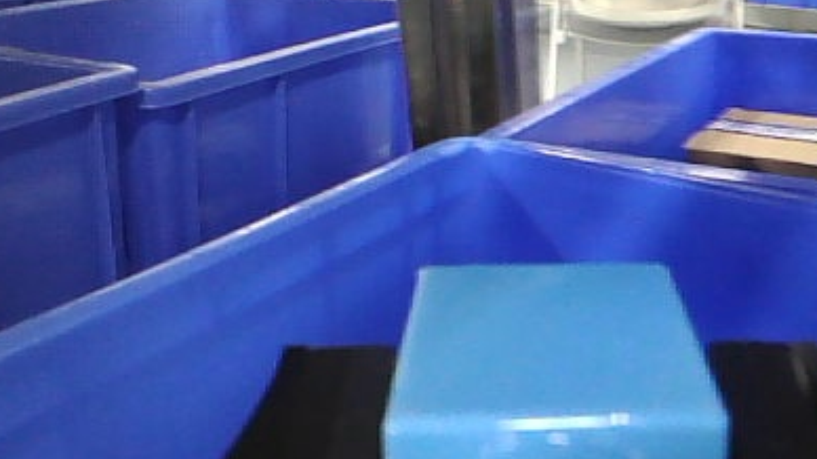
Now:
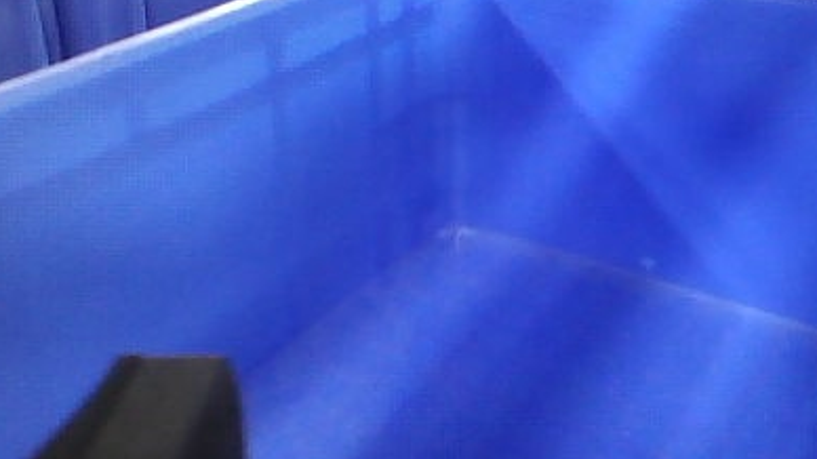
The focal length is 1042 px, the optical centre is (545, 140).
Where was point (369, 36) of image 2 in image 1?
[404, 228]
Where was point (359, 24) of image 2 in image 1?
[396, 217]
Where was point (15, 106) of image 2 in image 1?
[127, 302]
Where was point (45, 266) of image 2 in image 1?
[138, 436]
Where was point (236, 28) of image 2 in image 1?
[298, 228]
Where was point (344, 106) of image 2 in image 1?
[381, 288]
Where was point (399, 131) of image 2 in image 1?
hidden
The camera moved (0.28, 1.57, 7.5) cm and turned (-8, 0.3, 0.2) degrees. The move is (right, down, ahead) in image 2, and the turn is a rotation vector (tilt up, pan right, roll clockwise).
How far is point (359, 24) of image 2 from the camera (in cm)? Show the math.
Match in image 1: (396, 217)
Lens distortion: small
Without the rotation = (396, 217) rotated by (8, -0.3, -0.2) degrees = (391, 72)
Parallax in y = 72 − 24 = 48 px
Pixels from centre = 72 − 140 = -68 px
Depth = (focal length × move down − pixels from centre × move ahead) ÷ parallax = (1042 × 1.57 − (-68) × 7.5) ÷ 48 = (1635.94 − (-510)) ÷ 48 = 2145.94 ÷ 48 = 44.7 cm
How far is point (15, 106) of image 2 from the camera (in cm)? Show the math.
Match in image 1: (127, 302)
Lens distortion: small
Without the rotation = (127, 302) rotated by (8, -0.3, -0.2) degrees = (126, 157)
Parallax in x = 126 − 15 = 111 px
Pixels from centre = 126 − 545 = -419 px
Depth = (focal length × move right − pixels from centre × move ahead) ÷ parallax = (1042 × 0.28 − (-419) × 7.5) ÷ 111 = (291.76 − (-3142.5)) ÷ 111 = 3434.26 ÷ 111 = 30.9 cm
